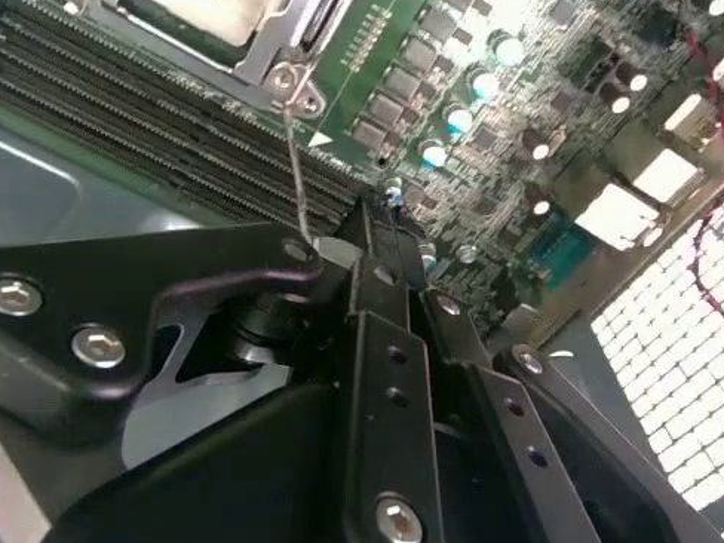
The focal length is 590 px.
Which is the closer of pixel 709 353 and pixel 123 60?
pixel 709 353

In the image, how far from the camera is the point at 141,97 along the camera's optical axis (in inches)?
7.75

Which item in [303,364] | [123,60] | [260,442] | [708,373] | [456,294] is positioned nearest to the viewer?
[260,442]

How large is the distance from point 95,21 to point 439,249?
5.72 inches

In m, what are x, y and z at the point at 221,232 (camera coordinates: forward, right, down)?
(0.102, -0.024, -0.007)

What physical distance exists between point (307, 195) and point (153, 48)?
0.235ft

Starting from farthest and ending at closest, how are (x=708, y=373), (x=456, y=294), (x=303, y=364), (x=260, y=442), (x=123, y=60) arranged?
1. (x=456, y=294)
2. (x=123, y=60)
3. (x=708, y=373)
4. (x=303, y=364)
5. (x=260, y=442)

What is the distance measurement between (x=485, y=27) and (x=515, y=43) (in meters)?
0.01

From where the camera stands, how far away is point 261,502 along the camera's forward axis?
0.07 metres

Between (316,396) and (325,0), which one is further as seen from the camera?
(325,0)

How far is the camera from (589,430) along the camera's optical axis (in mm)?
103

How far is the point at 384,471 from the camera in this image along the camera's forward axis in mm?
68

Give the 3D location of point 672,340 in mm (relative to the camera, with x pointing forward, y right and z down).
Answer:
(175, 91, 20)

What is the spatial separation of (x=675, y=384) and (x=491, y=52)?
115mm

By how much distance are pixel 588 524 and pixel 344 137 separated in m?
0.16

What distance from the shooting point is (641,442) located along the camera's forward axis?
0.17 meters

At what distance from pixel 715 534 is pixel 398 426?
0.06 metres

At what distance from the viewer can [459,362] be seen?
0.337 ft

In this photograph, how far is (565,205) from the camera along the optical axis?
0.20 metres

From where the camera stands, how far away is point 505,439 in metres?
0.08

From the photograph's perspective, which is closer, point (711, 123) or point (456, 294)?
point (711, 123)

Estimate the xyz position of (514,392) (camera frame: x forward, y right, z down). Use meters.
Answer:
(0.099, 0.025, 0.020)

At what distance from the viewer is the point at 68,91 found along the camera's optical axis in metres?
0.19
